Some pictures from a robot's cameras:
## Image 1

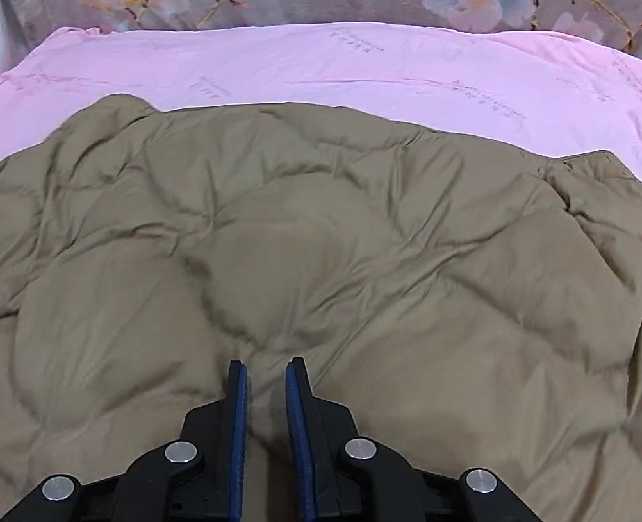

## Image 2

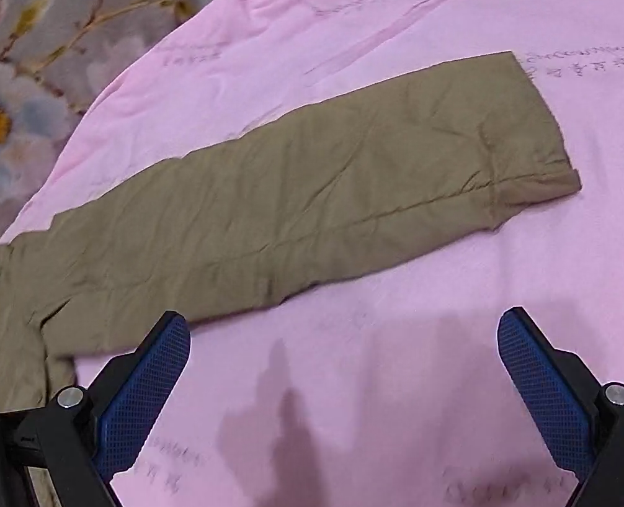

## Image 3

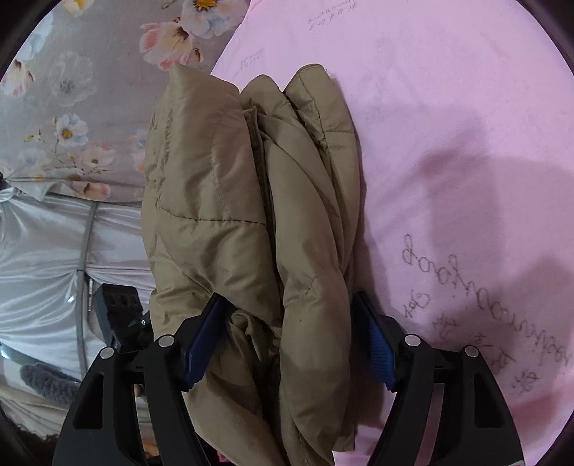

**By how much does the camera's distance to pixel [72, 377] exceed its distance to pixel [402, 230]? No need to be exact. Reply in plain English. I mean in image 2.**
by 6 centimeters

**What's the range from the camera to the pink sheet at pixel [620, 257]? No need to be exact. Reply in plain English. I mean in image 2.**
Roughly 12 centimeters from the viewpoint.

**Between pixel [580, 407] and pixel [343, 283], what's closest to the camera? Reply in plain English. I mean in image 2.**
That would be pixel [580, 407].

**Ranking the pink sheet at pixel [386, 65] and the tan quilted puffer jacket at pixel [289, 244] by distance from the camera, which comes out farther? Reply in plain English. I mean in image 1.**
The pink sheet is deeper.

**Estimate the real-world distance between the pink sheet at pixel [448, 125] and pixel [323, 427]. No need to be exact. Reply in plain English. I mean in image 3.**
15 centimeters or so.

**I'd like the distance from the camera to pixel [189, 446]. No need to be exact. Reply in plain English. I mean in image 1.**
That's 7 centimeters.

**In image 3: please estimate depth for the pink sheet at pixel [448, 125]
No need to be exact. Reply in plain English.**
It's 7 centimeters away.

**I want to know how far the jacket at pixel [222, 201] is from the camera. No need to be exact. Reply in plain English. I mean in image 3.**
The depth is 10 centimeters.

